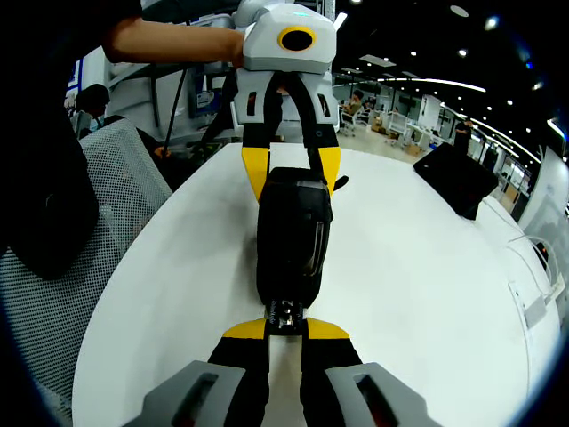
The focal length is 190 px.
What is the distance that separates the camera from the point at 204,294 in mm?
144

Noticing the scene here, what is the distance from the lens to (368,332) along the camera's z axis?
12.4 centimetres

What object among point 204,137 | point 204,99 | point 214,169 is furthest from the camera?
point 204,99

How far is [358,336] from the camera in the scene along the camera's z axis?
121 mm

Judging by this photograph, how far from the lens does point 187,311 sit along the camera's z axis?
5.06 inches

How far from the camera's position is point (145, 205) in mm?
228

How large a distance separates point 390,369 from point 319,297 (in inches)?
3.53

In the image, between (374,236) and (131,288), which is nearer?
(131,288)

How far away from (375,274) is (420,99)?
6.288 meters

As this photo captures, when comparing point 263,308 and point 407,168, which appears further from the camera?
point 407,168

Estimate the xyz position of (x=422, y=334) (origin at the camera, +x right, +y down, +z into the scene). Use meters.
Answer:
(0.122, 0.097, 0.114)

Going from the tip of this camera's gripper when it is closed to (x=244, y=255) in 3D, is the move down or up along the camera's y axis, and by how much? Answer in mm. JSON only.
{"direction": "up", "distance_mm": 33}

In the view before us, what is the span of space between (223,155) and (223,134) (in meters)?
0.608

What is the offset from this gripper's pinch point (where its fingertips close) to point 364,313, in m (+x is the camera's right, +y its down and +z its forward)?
(0.062, 0.012, 0.011)

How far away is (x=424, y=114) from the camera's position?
3.455m

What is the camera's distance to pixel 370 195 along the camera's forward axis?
286mm

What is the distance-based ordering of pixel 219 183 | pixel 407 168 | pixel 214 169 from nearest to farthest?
pixel 219 183
pixel 214 169
pixel 407 168

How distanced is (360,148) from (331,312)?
3234 mm

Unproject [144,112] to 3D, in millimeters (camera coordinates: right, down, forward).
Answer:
(-1450, -1160, 1241)

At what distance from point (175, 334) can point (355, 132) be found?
4568mm

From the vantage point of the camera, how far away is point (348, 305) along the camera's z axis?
143 mm

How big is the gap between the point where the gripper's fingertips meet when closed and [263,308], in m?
0.027

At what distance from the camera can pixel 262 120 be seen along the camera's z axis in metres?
0.134

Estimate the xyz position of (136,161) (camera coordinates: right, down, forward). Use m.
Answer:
(-0.230, -0.099, 0.208)

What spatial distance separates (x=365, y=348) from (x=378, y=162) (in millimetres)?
442

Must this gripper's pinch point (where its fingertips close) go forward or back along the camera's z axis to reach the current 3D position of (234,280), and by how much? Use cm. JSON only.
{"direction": "forward", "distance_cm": 3.2}
